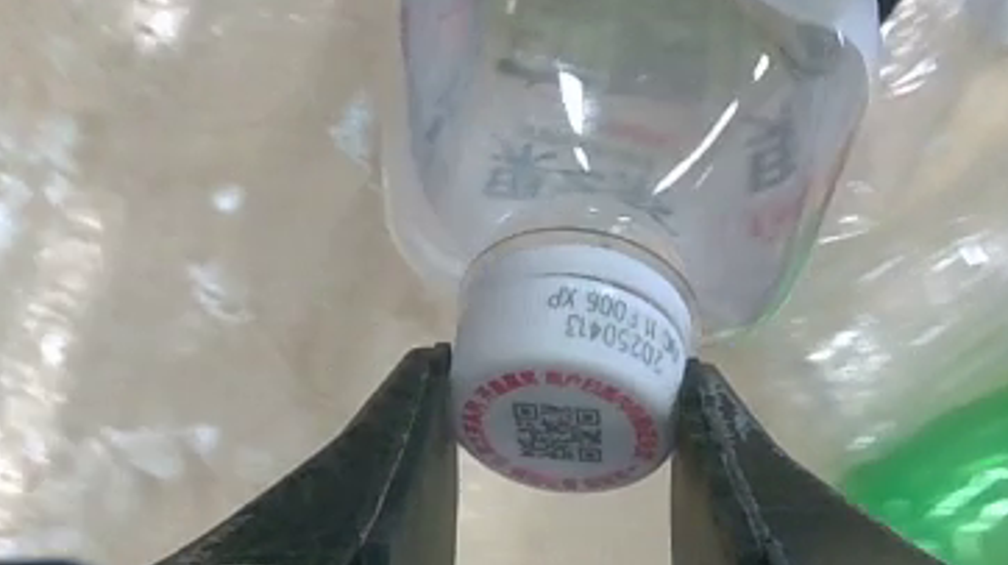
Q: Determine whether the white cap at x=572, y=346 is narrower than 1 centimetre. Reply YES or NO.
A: NO
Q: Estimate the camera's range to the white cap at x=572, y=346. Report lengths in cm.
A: roughly 12.8 centimetres
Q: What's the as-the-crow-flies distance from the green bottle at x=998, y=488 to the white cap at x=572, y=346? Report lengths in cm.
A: roughly 26.6 centimetres
